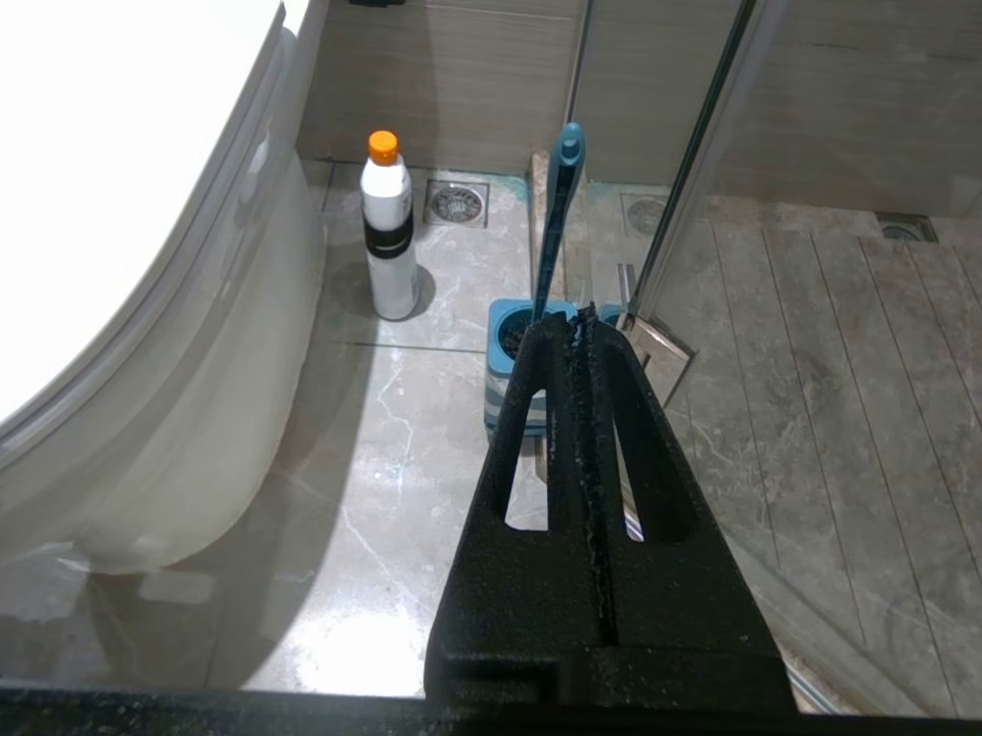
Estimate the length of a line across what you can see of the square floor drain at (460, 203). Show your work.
True span: about 9.3 cm
Edge pixels: (426, 201), (486, 205)
Span in the image = sqrt((486 - 426)^2 + (205 - 201)^2) = 60 px
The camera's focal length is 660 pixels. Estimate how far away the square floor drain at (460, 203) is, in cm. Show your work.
Distance = focal length * true span / span in the image = 660 * 9.3 / 60 = 102.3 cm
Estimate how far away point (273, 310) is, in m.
0.699
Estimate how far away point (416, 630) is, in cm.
68.4
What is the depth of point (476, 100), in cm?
95.6
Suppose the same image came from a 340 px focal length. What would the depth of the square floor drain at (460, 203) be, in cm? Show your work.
Distance = focal length * true span / span in the image = 340 * 9.3 / 60 = 52.7 cm
